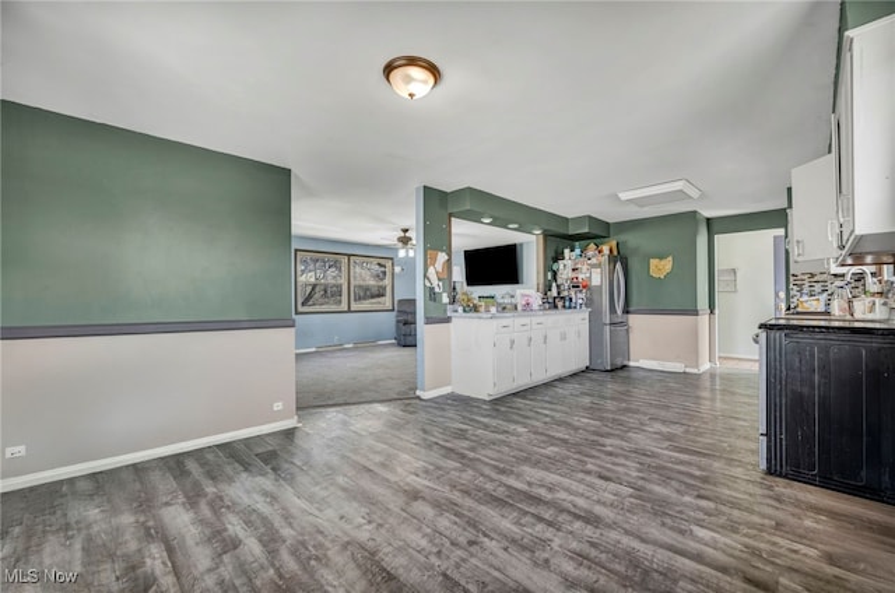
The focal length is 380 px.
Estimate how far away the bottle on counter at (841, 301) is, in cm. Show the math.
Opposite edges: (840, 281), (840, 317)
Real size: about 31.5 cm
Apparent size = 317 - 281 = 36 px
Depth = focal length * real size / apparent size = 380 * 31.5 / 36 = 332.5 cm
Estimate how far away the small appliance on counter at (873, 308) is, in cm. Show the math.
Opposite edges: (851, 307), (891, 309)
Real size: about 31.2 cm
Apparent size = sqrt((891 - 851)^2 + (309 - 307)^2) = 40 px
Depth = focal length * real size / apparent size = 380 * 31.2 / 40 = 296.4 cm
